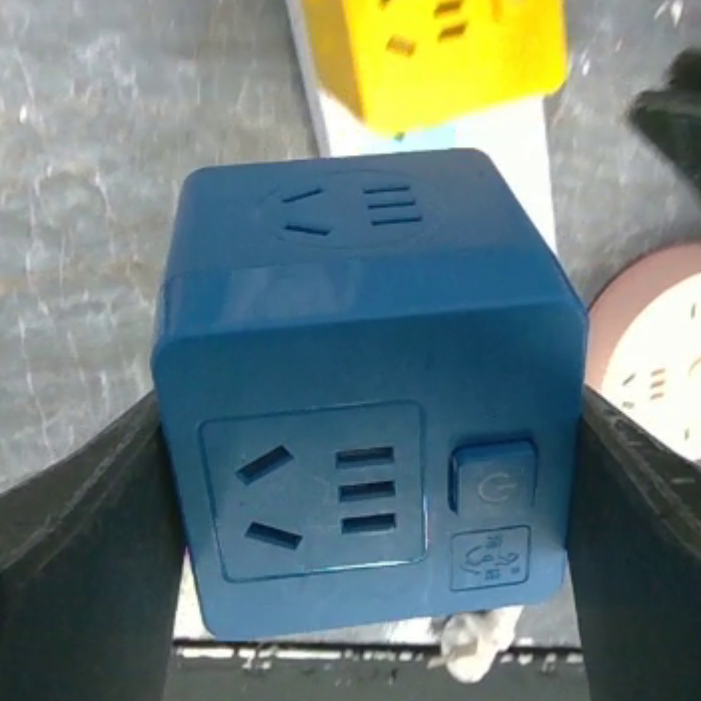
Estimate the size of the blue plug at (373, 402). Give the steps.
Real size: about 7.5 cm
Edges: (355, 159), (389, 619)
Size in the image = sqrt((389 - 355)^2 + (619 - 159)^2) = 461 px
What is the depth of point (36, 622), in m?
0.076
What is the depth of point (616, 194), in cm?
36.7
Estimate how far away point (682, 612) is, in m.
0.086
